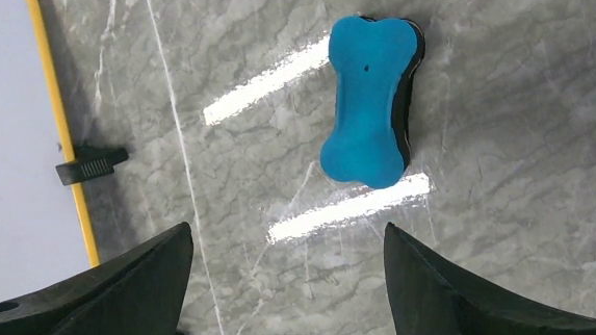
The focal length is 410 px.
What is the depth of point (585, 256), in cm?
18.0
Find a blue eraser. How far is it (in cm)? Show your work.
Position in the image: (377, 56)
Opposite edges: (366, 184), (378, 20)
Span in the image = sqrt((378 - 366)**2 + (184 - 20)**2) = 164 px
Real span ~ 6.9 cm
Distance from the camera = focal length * real span / span in the image = 410 * 6.9 / 164 = 17.2 cm
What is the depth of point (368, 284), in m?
0.230
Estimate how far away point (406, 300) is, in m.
0.115
